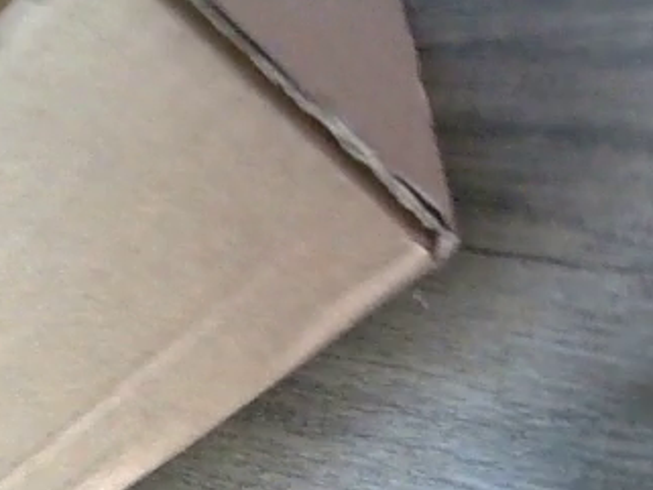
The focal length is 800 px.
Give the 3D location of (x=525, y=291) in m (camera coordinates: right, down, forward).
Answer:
(0.035, 0.008, 0.137)

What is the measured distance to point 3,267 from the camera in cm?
9.5

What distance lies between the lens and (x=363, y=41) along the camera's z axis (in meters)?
0.111

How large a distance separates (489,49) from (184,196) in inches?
3.29

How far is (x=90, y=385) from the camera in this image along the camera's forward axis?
0.351 ft

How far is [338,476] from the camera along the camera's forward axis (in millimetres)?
152

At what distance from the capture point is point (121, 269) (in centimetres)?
9.5

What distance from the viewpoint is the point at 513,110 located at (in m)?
0.146

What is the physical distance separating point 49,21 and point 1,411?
2.24 inches

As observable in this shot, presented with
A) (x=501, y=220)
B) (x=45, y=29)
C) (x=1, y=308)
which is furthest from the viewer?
(x=501, y=220)

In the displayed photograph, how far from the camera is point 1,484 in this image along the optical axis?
0.120m

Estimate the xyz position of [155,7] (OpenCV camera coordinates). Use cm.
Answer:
(-1.5, -2.1, 7.7)

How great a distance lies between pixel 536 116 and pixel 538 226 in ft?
0.067

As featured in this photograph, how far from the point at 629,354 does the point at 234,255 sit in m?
0.069

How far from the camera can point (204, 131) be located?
0.085 m

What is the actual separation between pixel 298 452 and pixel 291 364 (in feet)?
0.192

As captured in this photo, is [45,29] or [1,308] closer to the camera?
[45,29]

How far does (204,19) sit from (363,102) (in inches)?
0.95

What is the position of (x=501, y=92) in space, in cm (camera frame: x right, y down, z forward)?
(3.3, -2.8, 14.8)

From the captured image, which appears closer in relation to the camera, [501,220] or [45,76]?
[45,76]

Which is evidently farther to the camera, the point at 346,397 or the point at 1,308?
the point at 346,397

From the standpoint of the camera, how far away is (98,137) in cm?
8.5

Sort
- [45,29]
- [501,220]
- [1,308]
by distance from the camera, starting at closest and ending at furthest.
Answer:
[45,29] → [1,308] → [501,220]
